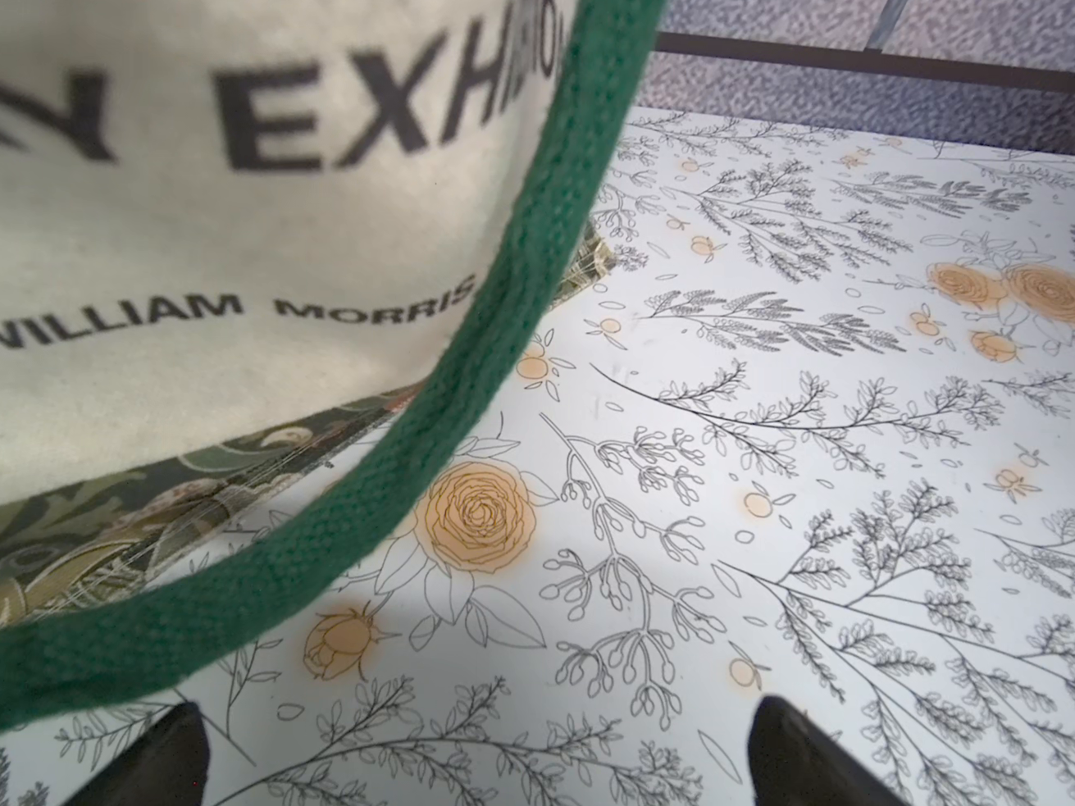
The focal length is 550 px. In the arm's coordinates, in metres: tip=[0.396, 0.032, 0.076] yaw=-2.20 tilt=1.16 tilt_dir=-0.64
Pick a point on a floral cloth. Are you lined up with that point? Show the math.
Floral cloth: at (859, 466)
Spot straight below the gripper: (466, 782)
Error right in the picture ≈ 0.142 m
Error up in the picture ≈ 0.091 m
Picture right, in the arm's axes = (cos(yaw), sin(yaw)) = (cos(-2.20), sin(-2.20)) = (-0.589, -0.808)
Picture up, in the arm's axes = (-sin(yaw), cos(yaw)) = (0.808, -0.589)
Move = error right × picture right + error up × picture up = 0.142 × (-0.589, -0.808) + 0.091 × (0.808, -0.589) = (-0.010, -0.168) m
Goal = tip + move = (0.396, 0.032) + (-0.010, -0.168) = (0.386, -0.136) m
Length of the move = √((-0.010)² + (-0.168)²) = 0.168 m
Lined up (within 0.02 m)? 0.168 ≥ 0.02, so no
